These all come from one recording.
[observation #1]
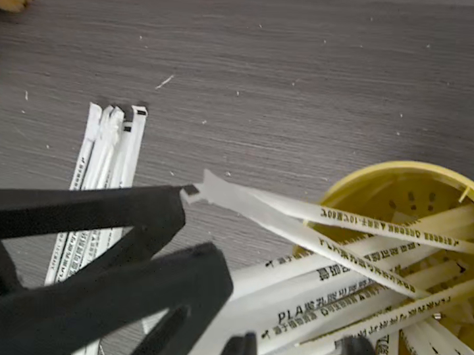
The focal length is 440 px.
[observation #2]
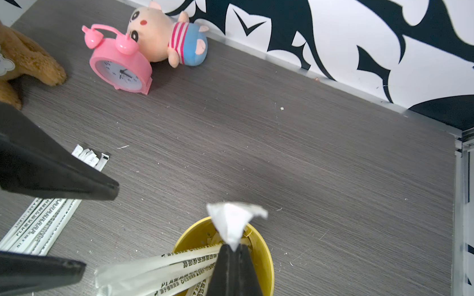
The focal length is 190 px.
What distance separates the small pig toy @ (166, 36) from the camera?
391 mm
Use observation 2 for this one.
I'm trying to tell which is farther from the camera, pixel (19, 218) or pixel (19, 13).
pixel (19, 13)
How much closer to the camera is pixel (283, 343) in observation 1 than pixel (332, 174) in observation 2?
199 mm
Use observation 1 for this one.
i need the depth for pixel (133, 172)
468 mm
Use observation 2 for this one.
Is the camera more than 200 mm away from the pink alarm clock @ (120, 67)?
yep
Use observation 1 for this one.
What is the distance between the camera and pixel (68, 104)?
513 mm
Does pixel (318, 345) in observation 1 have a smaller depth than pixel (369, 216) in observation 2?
yep
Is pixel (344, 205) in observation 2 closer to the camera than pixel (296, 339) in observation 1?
nope
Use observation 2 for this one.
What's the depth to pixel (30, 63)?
383 mm
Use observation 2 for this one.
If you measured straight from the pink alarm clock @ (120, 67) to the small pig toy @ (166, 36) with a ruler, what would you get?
109 mm
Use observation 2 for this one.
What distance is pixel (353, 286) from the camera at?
336 mm
